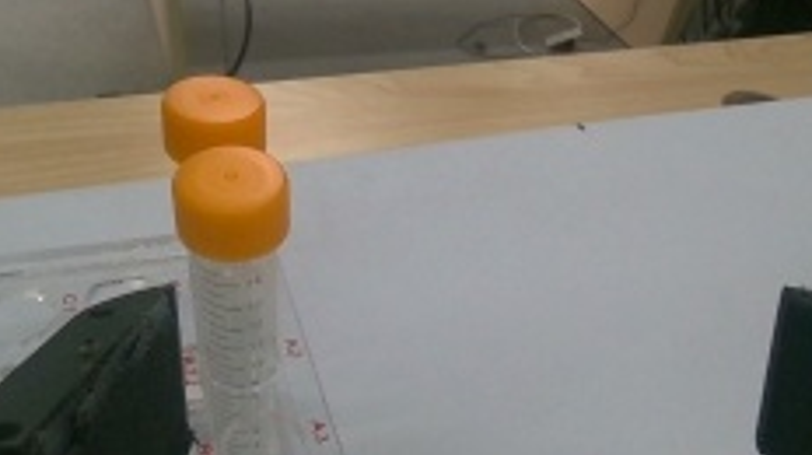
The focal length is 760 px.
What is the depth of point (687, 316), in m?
0.301
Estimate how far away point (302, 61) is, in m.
1.736
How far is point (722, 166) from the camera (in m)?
0.378
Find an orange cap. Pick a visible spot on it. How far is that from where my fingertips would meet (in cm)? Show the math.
Where the fingertips would meet: at (462, 332), depth ≈ 11.2 cm
Orange cap: at (232, 201), depth ≈ 13.3 cm
Ahead = object depth − fingertip depth = 13.3 − 11.2 = 2.1 cm
Right of the fingertips ≈ -3.8 cm
Down from the fingertips ≈ -2.2 cm
Straight-line distance = √(ahead² + right² + down²) = √(2.1² + (-3.8)² + (-2.2)²) = 4.9 cm
